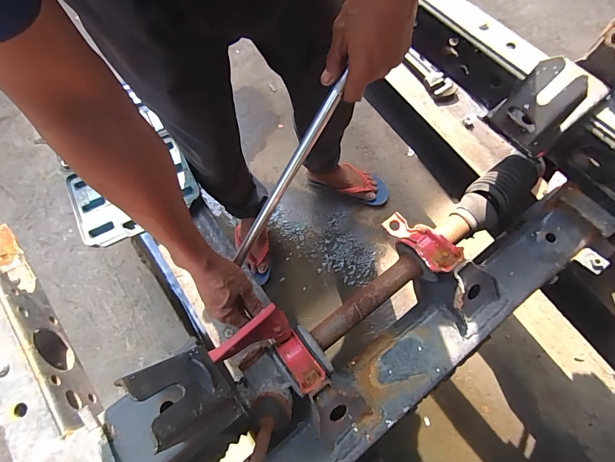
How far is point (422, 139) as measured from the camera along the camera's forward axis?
863mm

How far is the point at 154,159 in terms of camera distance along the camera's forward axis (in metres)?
0.397

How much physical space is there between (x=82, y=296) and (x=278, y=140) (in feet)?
2.487

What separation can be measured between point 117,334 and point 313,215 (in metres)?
0.645

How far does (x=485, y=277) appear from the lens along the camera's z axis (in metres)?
0.477

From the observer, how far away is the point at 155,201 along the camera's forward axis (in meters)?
0.409

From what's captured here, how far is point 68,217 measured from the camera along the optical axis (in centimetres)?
106.3

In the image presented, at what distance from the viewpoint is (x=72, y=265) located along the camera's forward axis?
3.314 ft

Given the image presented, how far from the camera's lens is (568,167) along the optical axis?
0.485m

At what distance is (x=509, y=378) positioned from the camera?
38.48 inches

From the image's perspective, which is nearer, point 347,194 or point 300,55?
point 300,55

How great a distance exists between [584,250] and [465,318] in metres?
0.192

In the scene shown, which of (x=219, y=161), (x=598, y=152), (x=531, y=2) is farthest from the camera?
(x=531, y=2)

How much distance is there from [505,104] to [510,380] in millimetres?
862

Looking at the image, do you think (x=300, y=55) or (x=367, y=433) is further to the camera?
(x=300, y=55)

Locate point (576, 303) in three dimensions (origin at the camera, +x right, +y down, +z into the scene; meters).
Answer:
(0.545, 0.146, 0.717)

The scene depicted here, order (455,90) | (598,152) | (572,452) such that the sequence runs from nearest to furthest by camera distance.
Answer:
(598,152), (455,90), (572,452)

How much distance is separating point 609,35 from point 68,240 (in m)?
1.252

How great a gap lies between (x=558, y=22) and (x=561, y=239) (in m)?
1.185

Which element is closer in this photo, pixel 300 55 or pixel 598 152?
pixel 598 152

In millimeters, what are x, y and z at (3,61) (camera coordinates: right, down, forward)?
(-215, -120, 250)

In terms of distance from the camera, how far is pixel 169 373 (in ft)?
0.970

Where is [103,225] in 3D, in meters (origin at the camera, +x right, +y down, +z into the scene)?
(-0.407, -0.011, 0.708)
